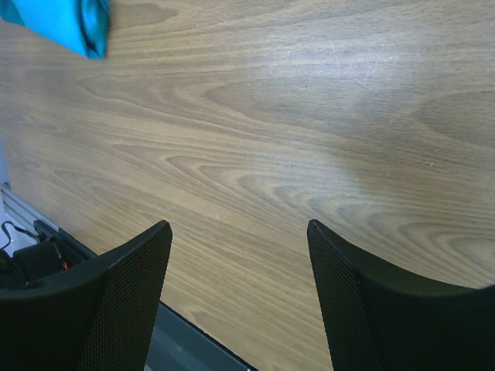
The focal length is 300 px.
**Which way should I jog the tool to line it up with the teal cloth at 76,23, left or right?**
left

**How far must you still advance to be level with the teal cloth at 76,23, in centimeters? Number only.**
23.6

